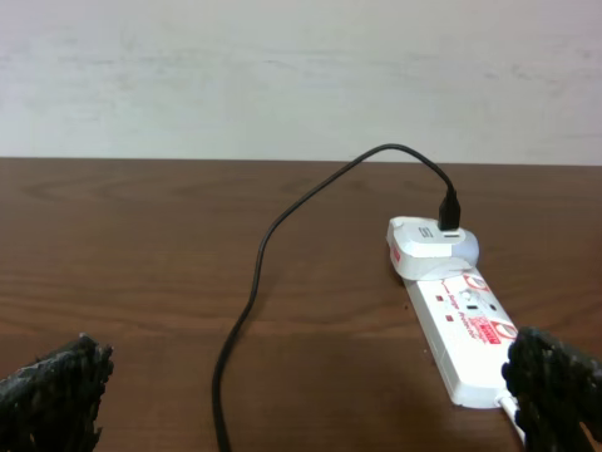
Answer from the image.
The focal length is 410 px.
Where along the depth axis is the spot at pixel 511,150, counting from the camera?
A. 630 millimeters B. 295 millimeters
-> A
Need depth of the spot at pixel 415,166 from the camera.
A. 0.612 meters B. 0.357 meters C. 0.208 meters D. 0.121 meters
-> A
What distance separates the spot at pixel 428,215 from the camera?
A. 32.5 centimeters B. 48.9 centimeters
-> B
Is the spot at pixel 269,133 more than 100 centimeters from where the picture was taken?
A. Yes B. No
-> B
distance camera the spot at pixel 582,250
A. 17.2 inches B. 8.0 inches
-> A
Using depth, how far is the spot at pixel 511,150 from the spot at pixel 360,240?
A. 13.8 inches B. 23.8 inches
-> A
